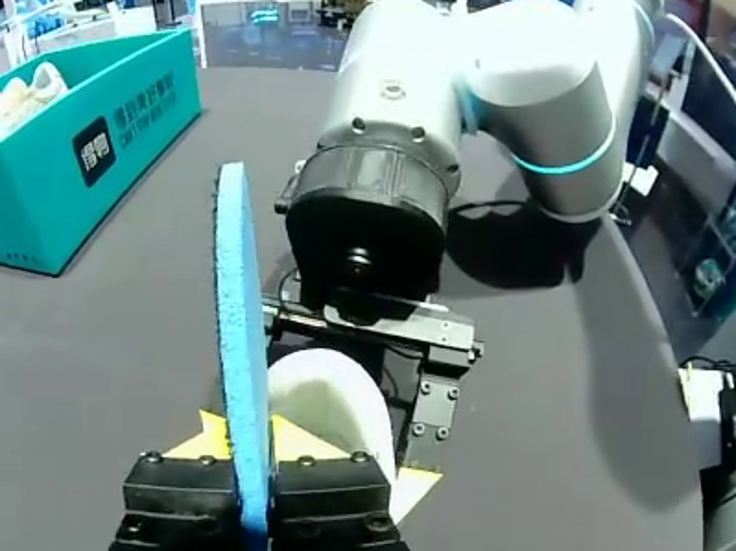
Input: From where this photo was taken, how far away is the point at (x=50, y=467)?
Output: About 16.3 cm from the camera.
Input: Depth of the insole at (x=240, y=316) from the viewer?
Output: The camera is 8.3 cm from the insole at (x=240, y=316).
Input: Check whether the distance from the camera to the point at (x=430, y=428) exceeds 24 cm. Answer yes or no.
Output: No.
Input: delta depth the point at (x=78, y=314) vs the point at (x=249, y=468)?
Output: That's about 16.9 cm.
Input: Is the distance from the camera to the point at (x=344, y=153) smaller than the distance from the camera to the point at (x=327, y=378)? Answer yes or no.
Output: No.
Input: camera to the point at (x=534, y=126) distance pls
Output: 23.1 cm, roughly.
